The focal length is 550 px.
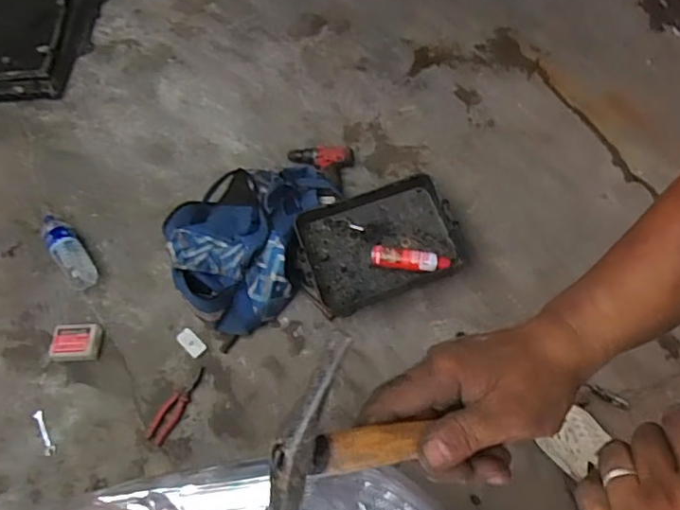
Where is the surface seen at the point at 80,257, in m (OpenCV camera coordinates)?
(-0.683, 0.006, 1.519)

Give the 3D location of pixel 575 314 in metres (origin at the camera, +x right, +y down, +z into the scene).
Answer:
(0.160, 0.040, 0.365)

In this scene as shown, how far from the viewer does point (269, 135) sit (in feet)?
5.40

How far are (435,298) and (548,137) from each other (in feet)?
2.00

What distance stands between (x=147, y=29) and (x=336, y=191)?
93.8 cm

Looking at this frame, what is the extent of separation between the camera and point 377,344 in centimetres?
137.2

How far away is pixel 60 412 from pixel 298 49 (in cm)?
123.9

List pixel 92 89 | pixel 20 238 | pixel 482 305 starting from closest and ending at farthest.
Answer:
pixel 482 305 → pixel 20 238 → pixel 92 89

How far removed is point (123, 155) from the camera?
5.596ft

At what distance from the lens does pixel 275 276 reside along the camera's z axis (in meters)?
1.36

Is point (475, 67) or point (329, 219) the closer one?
point (329, 219)

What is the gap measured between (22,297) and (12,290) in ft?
0.13

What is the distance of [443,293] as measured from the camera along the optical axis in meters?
1.39

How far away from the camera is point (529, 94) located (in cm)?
162.9

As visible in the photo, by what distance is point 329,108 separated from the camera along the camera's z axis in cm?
163.8

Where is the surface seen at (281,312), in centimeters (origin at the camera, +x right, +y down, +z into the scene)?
(-14.5, 14.6, 142.6)

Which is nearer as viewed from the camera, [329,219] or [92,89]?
[329,219]

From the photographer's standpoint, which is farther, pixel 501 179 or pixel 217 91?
pixel 217 91

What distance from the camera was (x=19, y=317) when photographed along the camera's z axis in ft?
4.99

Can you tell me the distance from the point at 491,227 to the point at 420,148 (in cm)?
32.0

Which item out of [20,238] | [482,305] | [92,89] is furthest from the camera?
[92,89]

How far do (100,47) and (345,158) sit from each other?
0.96 metres

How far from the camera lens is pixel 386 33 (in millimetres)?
1734
